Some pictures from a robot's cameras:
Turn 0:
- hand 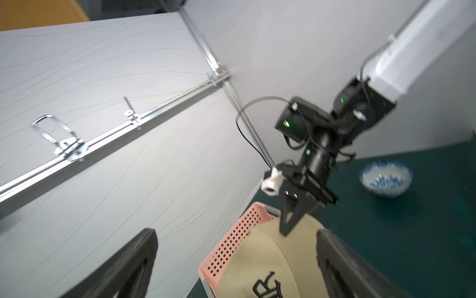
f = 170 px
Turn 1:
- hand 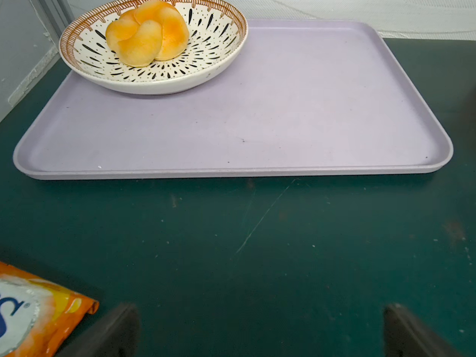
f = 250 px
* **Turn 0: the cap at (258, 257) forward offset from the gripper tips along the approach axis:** 9.5 cm.
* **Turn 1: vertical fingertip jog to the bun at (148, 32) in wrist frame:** 9.3 cm up.
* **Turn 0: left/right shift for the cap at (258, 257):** 3.5 cm right.
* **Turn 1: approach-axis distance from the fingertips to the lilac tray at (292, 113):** 19.7 cm.
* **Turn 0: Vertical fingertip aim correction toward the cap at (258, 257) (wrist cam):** Down.
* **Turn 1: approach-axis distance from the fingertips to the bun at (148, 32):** 25.5 cm.
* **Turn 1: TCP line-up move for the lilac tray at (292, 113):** 3.4 cm right, 2.3 cm up.
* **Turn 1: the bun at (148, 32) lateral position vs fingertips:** 12.1 cm left.
